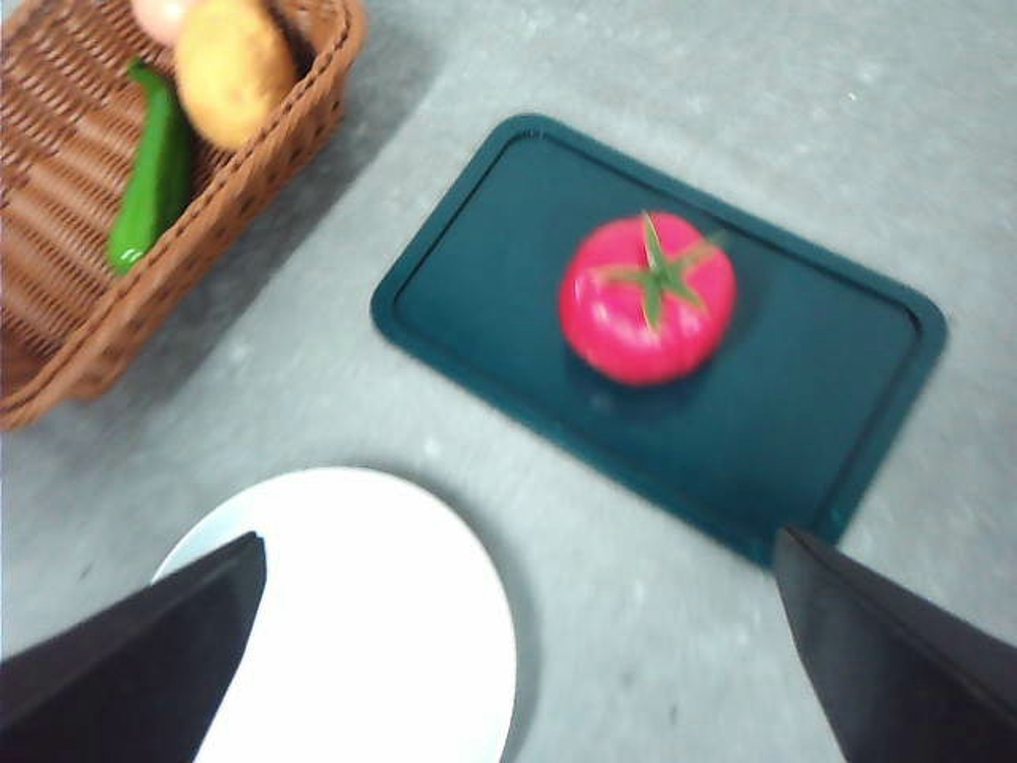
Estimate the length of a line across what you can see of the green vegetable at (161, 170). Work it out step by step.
Physical size ≈ 3.3 cm
Edge pixels: (132, 167), (193, 174)
Apparent size = sqrt((193 - 132)^2 + (174 - 167)^2) = 61 px
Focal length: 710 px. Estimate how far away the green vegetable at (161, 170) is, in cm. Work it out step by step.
Depth = focal length * physical size / apparent size = 710 * 3.3 / 61 = 38.4 cm
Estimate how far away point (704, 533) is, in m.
0.339
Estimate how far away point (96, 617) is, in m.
0.092
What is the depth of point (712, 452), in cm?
35.0
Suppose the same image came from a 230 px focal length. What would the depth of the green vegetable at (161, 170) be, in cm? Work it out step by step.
Depth = focal length * physical size / apparent size = 230 * 3.3 / 61 = 12.4 cm
